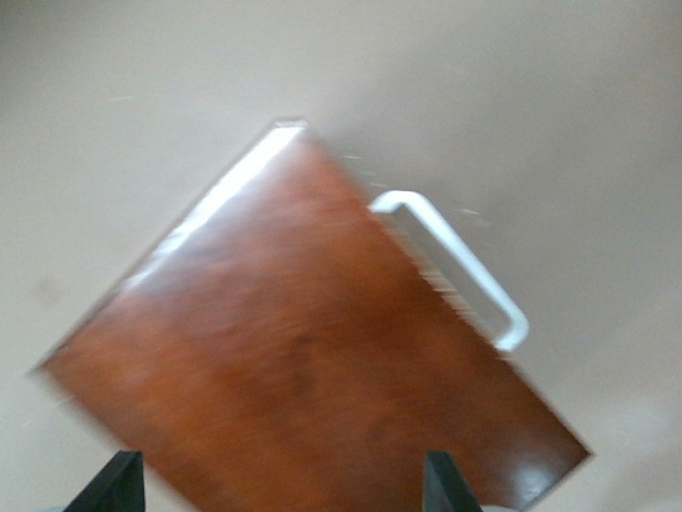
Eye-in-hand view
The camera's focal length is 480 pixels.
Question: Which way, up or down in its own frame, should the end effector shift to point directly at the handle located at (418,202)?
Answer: up

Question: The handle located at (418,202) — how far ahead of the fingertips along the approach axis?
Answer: 227 millimetres

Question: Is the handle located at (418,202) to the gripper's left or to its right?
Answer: right

